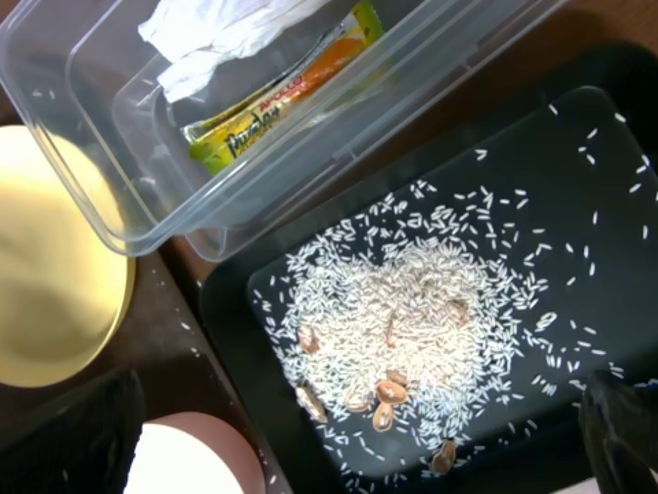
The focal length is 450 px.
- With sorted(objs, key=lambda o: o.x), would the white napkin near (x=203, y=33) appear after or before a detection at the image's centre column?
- Before
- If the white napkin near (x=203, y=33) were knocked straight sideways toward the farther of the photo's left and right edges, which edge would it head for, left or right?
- Right
